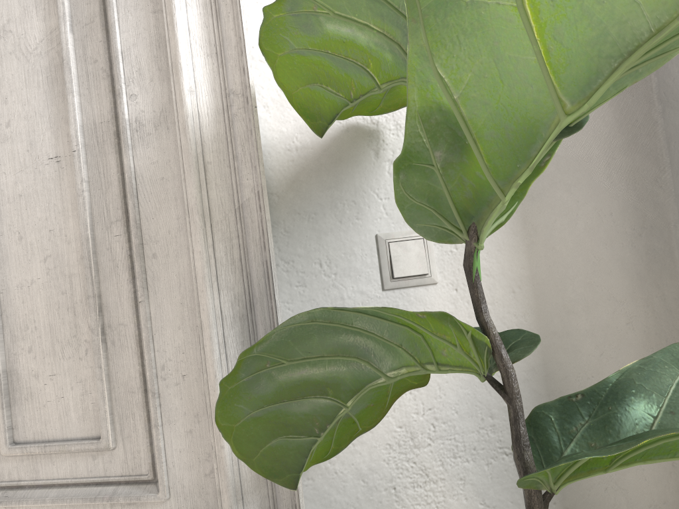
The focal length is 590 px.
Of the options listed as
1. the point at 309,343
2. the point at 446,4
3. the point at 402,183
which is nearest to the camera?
the point at 446,4

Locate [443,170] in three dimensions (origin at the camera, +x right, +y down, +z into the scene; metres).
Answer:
(0.08, -0.07, 0.46)

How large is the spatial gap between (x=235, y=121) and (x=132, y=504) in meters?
0.55

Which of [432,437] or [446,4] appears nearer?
[446,4]

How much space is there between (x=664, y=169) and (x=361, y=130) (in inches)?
18.7

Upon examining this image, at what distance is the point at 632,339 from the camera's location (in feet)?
2.88

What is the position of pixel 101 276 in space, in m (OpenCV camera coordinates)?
(-0.35, 0.02, 0.86)

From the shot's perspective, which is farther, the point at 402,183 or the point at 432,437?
the point at 432,437

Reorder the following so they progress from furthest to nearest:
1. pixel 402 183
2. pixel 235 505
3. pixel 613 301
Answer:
1. pixel 613 301
2. pixel 235 505
3. pixel 402 183

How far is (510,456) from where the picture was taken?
838mm

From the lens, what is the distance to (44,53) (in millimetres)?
898

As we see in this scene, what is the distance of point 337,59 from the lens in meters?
0.67

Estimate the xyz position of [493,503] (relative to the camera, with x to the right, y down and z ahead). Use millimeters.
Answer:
(217, 344, 830)

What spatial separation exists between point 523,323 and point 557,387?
0.11 metres

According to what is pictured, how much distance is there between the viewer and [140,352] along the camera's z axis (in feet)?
2.76

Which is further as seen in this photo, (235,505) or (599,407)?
(235,505)

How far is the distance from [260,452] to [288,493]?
124 mm

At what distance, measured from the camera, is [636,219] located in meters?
0.89

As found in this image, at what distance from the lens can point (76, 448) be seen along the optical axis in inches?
33.8

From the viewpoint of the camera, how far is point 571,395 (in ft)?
1.57

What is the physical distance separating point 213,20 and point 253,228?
0.30 meters

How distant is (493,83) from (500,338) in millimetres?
217

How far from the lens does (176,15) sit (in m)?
0.80
